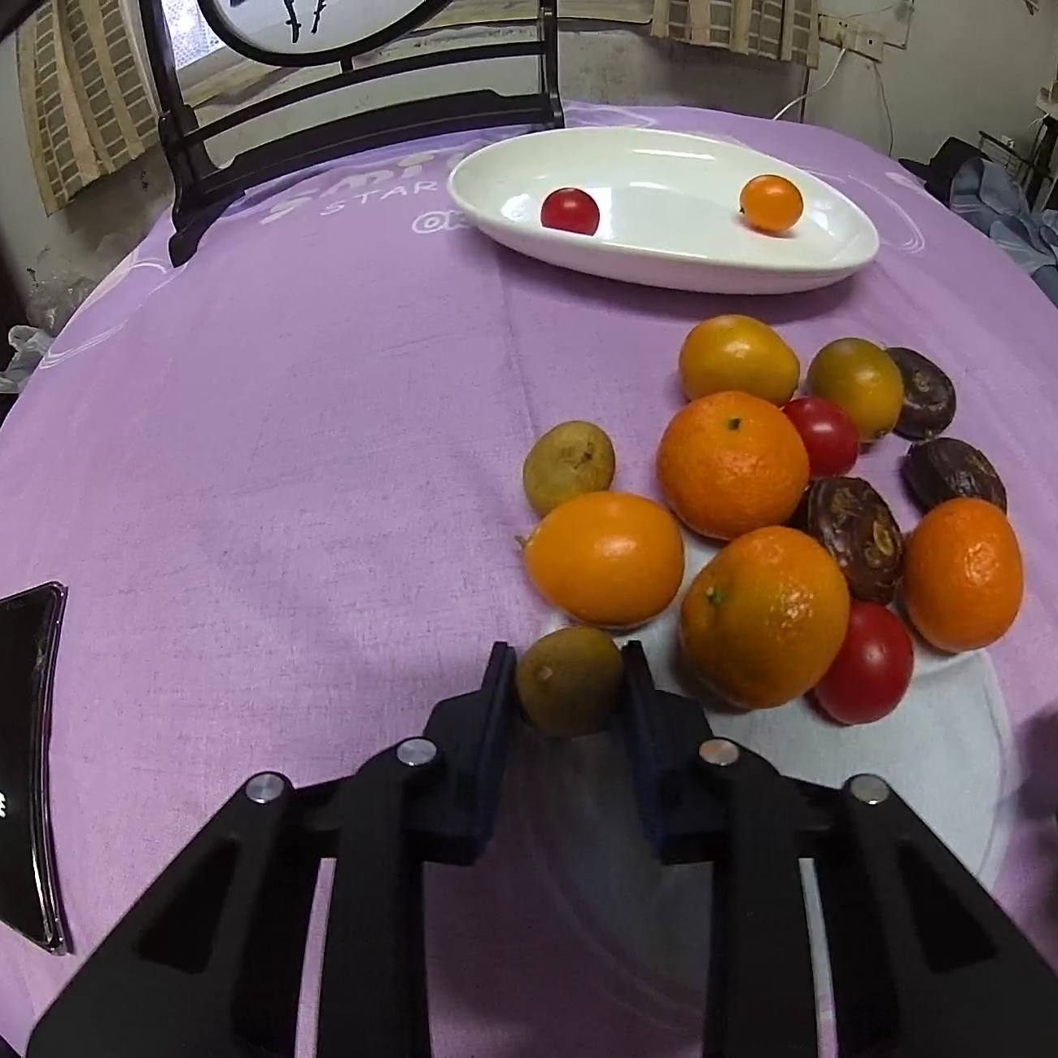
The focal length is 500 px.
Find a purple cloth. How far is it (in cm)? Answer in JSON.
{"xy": [287, 455], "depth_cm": 16.3}
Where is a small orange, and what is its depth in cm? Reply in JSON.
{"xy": [770, 203], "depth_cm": 22.7}
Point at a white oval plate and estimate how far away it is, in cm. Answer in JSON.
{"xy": [653, 260], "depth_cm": 17.4}
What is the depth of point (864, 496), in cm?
12.7
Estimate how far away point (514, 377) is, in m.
0.181
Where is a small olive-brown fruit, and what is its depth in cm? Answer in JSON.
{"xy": [567, 679], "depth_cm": 10.5}
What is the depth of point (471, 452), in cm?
16.2
